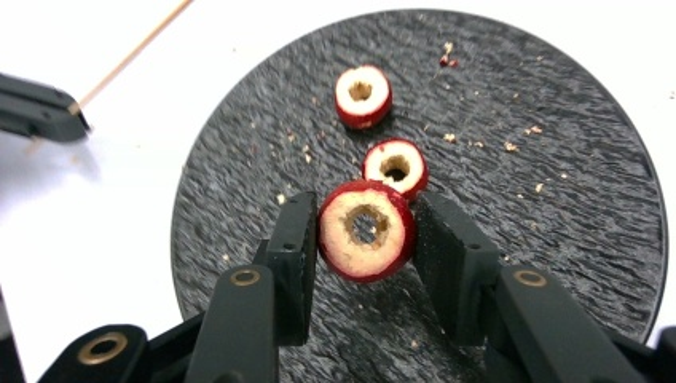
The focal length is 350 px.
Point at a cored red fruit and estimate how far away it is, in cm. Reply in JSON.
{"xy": [362, 83], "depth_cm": 17.0}
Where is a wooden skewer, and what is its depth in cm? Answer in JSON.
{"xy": [75, 107], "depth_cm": 17.3}
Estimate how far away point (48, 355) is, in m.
0.189
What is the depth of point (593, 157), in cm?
14.2
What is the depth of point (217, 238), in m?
0.171
